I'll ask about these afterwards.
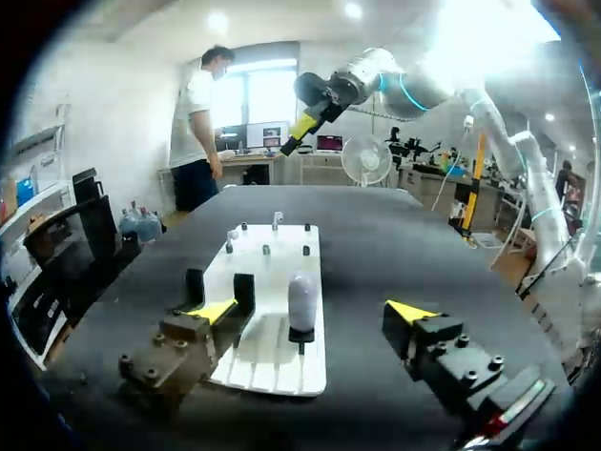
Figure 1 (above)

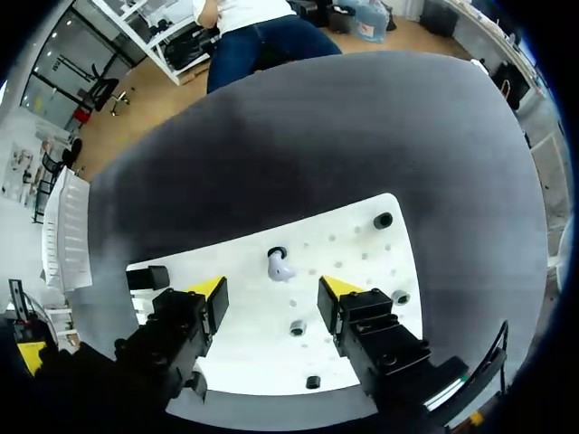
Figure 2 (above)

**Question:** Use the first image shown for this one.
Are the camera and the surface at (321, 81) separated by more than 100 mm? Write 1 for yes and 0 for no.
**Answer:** 1

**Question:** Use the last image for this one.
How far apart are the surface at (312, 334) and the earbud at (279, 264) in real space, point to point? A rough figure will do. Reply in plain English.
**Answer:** As the crow flies, the surface at (312, 334) to the earbud at (279, 264) is 71 mm.

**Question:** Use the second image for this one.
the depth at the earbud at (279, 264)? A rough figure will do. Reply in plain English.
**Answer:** The camera is separated from the earbud at (279, 264) by 108 mm.

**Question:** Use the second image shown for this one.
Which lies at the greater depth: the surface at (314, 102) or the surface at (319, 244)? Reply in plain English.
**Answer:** Checking the surface at (314, 102) against the surface at (319, 244), the farther from the camera turns out to be the surface at (314, 102).

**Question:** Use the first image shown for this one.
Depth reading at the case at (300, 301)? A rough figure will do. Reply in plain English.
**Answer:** The case at (300, 301) lies at roughly 143 mm from the camera.

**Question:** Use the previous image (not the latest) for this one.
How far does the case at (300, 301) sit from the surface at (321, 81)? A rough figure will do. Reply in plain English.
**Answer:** Between the surface at (321, 81) and the case at (300, 301), the distance is 350 mm.

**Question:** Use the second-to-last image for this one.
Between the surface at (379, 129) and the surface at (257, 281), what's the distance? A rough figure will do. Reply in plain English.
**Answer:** From the surface at (379, 129) to the surface at (257, 281) it is 2870 mm.

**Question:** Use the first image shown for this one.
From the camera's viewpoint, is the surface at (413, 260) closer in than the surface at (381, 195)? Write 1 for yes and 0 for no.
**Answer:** 1

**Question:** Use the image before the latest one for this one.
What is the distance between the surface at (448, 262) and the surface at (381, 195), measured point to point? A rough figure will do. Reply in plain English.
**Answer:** The surface at (448, 262) and the surface at (381, 195) sit about 375 mm from each other.

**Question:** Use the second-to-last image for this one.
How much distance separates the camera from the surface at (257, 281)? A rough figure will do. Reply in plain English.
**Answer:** The distance between the lens and the surface at (257, 281) is 235 mm.

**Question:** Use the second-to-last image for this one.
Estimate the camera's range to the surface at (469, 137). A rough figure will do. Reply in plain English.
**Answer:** The image puts the surface at (469, 137) at a depth of 2023 mm.

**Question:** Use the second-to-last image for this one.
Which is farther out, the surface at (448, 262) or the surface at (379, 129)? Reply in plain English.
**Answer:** Between the surface at (448, 262) and the surface at (379, 129), the one lying at greater depth is the surface at (379, 129).

